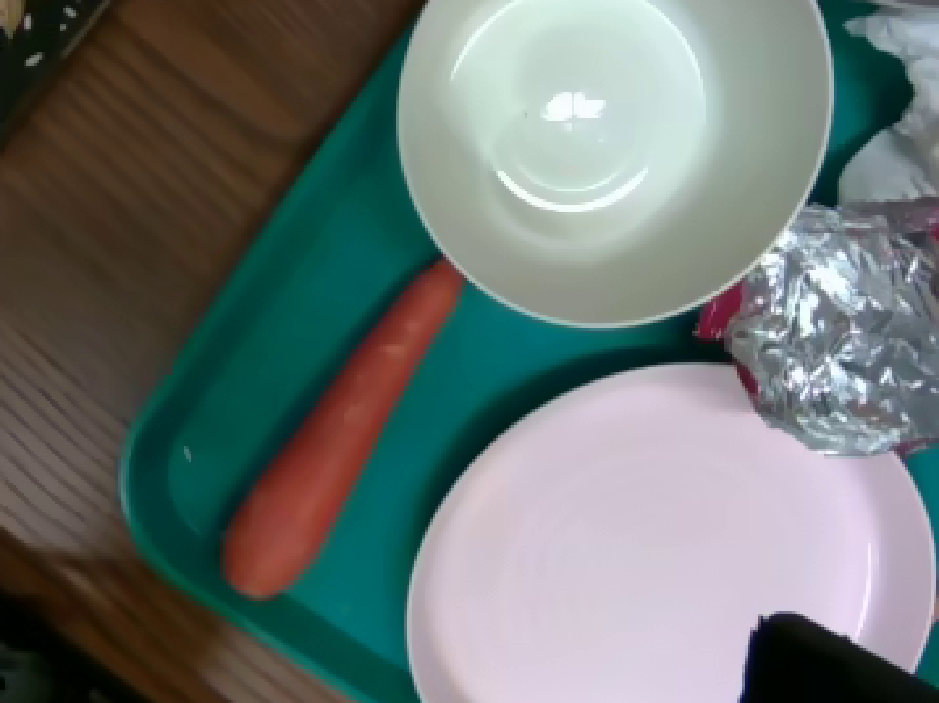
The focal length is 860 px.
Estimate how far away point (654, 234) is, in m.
0.275
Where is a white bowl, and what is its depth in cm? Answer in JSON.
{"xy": [617, 77], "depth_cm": 27.2}
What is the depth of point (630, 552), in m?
0.313
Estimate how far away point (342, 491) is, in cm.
28.5
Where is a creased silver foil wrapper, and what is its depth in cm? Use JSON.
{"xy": [879, 331], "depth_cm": 24.9}
